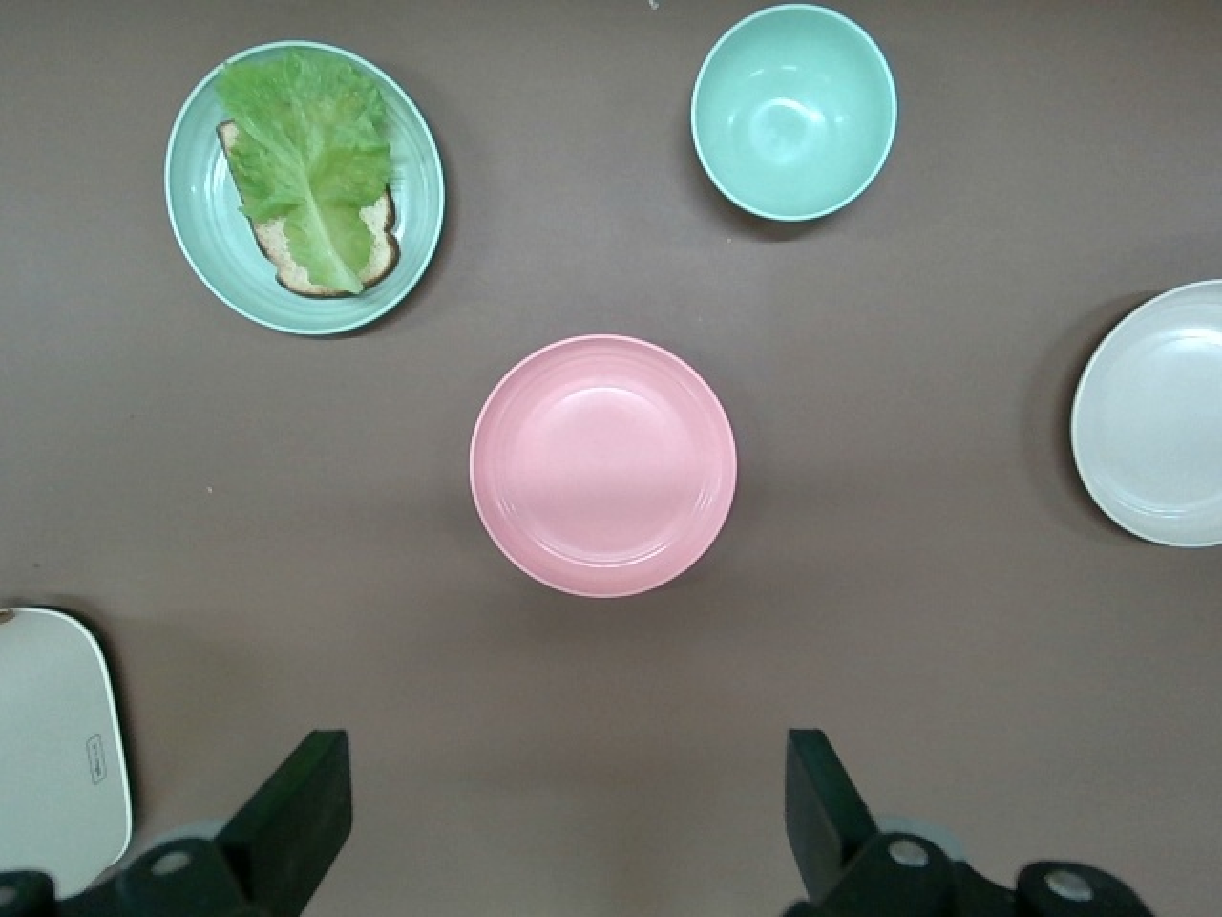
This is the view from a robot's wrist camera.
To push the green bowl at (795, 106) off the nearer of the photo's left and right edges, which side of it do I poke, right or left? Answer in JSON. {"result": "left"}
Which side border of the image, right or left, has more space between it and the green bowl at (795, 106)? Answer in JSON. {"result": "left"}
